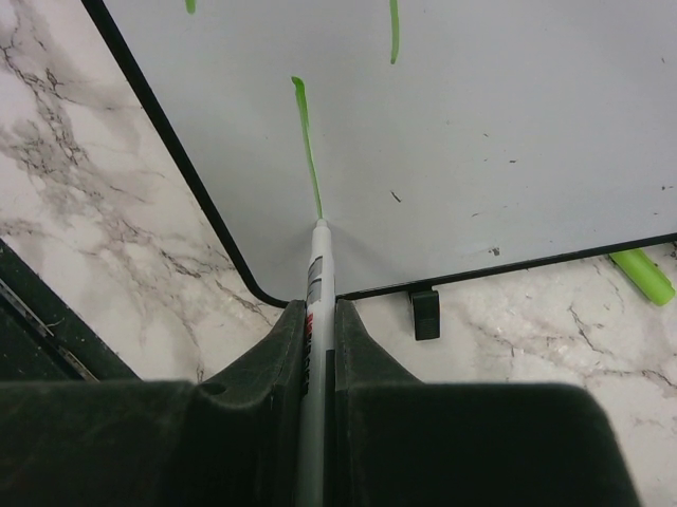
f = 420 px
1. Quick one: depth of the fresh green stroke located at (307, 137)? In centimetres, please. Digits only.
15.2
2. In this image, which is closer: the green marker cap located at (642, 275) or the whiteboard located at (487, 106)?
whiteboard
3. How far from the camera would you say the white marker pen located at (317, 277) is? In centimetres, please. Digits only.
14.6
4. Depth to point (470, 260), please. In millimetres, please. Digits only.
208
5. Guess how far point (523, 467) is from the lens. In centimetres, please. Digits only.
3.5
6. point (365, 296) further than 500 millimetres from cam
No
